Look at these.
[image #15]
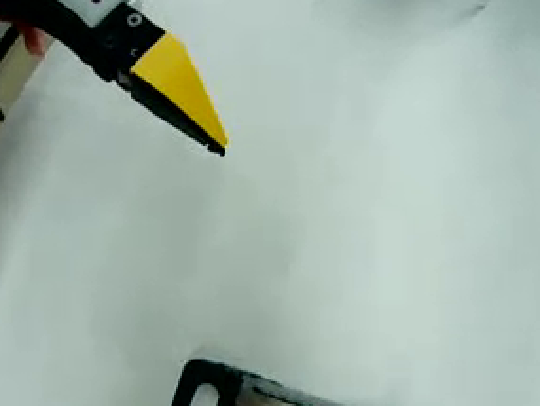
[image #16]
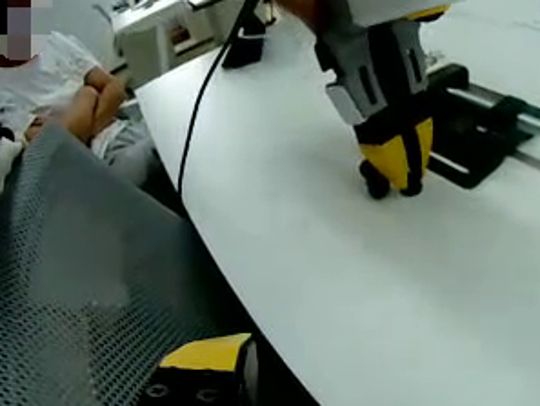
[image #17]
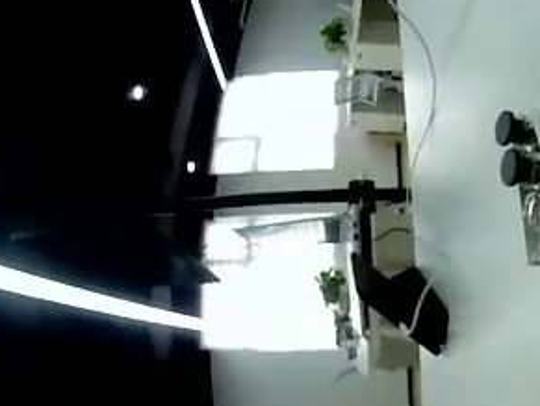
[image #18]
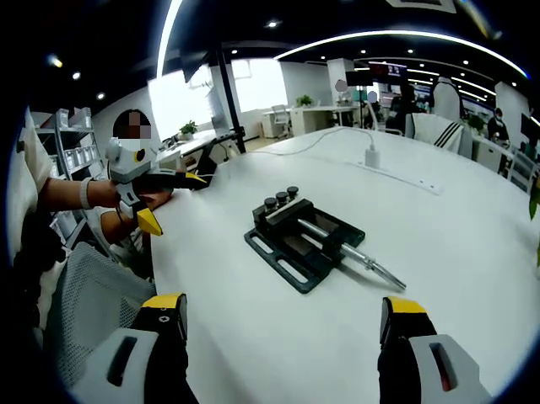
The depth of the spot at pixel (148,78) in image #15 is thirteen centimetres.
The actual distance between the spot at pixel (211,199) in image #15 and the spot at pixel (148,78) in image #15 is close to nine centimetres.
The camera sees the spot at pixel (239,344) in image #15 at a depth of eighteen centimetres.
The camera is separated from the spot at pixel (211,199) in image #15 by twenty-one centimetres.
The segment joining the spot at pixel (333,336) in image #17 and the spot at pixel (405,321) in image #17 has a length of three hundred ninety-two centimetres.
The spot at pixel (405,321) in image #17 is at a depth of forty-six centimetres.
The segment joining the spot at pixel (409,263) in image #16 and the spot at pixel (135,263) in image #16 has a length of twenty centimetres.
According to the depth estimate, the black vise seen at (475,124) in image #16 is twenty-nine centimetres from the camera.
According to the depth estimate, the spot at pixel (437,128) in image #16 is thirty centimetres from the camera.
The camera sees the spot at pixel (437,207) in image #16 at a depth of twenty-seven centimetres.
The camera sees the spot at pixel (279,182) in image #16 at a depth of thirty-five centimetres.
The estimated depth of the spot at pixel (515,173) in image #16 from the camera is twenty-six centimetres.
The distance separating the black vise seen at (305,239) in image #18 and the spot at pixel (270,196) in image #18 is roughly twenty centimetres.
